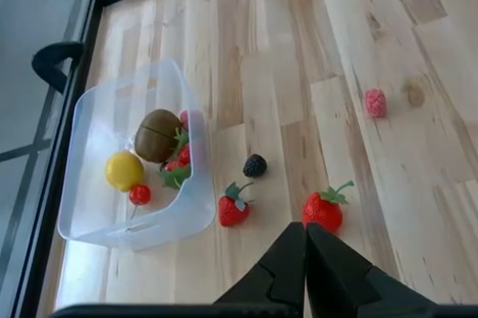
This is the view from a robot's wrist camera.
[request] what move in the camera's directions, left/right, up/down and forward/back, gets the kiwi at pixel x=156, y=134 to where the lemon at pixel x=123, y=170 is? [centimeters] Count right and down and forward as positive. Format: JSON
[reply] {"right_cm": -3.3, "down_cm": 4.4, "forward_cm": -1.3}
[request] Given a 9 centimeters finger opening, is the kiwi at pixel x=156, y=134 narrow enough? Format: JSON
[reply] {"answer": true}
